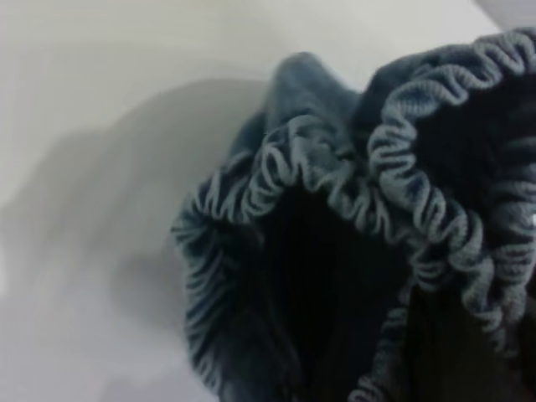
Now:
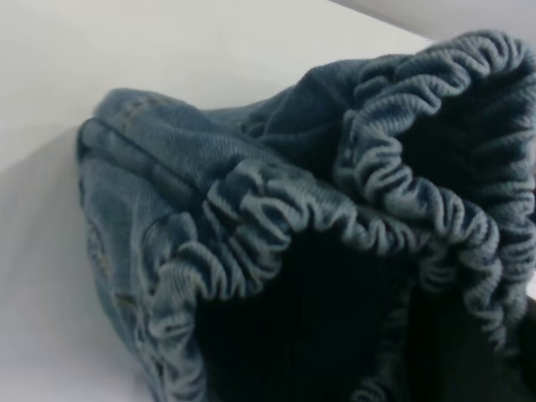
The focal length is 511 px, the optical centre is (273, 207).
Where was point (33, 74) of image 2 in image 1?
[310, 39]
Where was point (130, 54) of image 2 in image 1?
[376, 46]
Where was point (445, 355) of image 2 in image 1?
on the gripper
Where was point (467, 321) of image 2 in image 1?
on the gripper
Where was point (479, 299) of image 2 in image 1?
on the gripper
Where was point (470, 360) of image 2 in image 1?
on the gripper
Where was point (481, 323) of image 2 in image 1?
on the gripper
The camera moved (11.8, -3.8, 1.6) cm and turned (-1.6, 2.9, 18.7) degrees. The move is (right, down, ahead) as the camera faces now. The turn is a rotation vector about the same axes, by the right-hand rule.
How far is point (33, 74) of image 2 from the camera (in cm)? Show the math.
In image 1: (310, 39)
Lens distortion: small
Corrected for the turn = (310, 39) rotated by (1.6, -2.9, -18.7) degrees = (226, 24)
Parallax in x = 226 - 33 = 193 px
Pixels from centre = 226 - 273 = -47 px
Depth = (focal length · move right - pixels from centre · move ahead) / parallax = (511 · 11.8 - (-47) · 1.6) / 193 = (6029.8 - (-75.2)) / 193 = 6105 / 193 = 31.6 cm
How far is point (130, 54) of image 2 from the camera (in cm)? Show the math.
In image 1: (376, 46)
Lens distortion: small
Corrected for the turn = (376, 46) rotated by (1.6, -2.9, -18.7) degrees = (291, 11)
Parallax in x = 291 - 130 = 161 px
Pixels from centre = 291 - 273 = 18 px
Depth = (focal length · move right - pixels from centre · move ahead) / parallax = (511 · 11.8 - 18 · 1.6) / 161 = (6029.8 - 28.8) / 161 = 6001 / 161 = 37.3 cm
